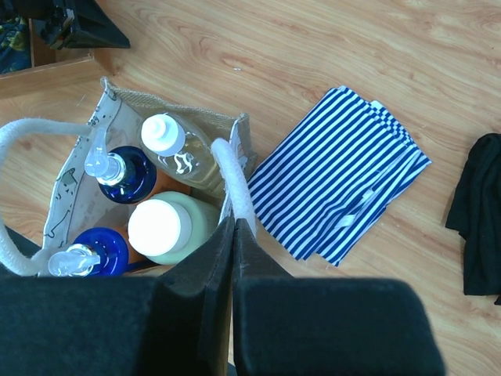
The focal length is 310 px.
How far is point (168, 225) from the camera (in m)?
0.251
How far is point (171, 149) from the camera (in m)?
0.241
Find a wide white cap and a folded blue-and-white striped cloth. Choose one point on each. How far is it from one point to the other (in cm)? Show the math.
Wide white cap: pixel (160, 229), depth: about 25.1 cm
Folded blue-and-white striped cloth: pixel (340, 185), depth: about 37.9 cm
Gap across the image: about 19.0 cm
Depth gap = 37.9 - 25.1 = 12.8 cm
Total distance = sqrt(gap across the image^2 + depth gap^2) = sqrt(19.0^2 + 12.8^2) = 22.9 cm
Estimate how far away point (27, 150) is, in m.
0.448
